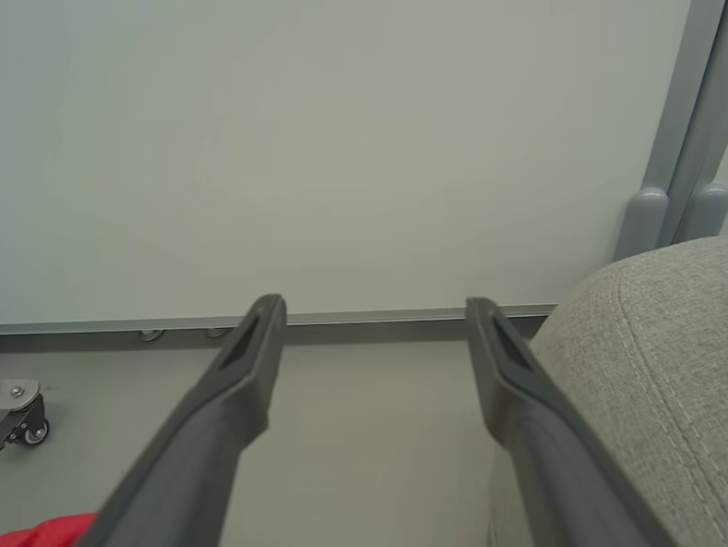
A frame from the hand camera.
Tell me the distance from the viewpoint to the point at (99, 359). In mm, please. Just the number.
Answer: 678
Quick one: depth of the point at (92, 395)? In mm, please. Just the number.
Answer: 624
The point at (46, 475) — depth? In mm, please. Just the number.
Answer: 529
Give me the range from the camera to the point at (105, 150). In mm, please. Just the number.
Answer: 473
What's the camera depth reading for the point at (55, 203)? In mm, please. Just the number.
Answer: 515
